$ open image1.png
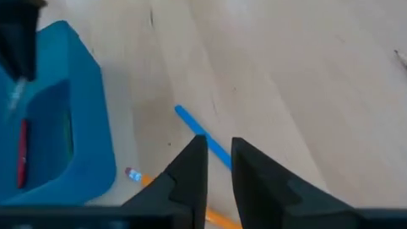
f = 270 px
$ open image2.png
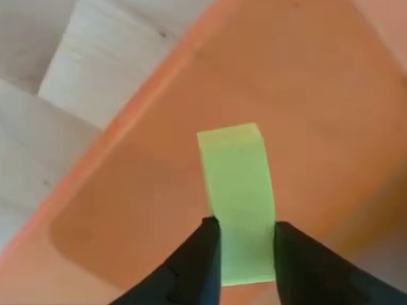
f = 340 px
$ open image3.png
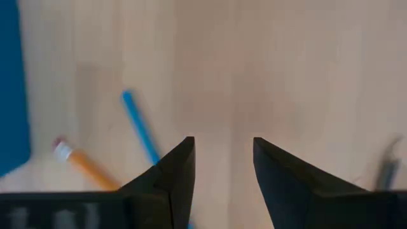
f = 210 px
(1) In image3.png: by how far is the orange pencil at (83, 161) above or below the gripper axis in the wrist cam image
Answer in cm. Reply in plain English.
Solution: You need 6.1 cm down.
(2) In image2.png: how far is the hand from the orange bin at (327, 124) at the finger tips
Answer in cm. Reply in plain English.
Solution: Around 7.6 cm, I'd say.
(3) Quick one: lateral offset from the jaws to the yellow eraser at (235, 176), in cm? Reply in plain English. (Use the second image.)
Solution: 0.6 cm to the left to line up with the yellow eraser at (235, 176).
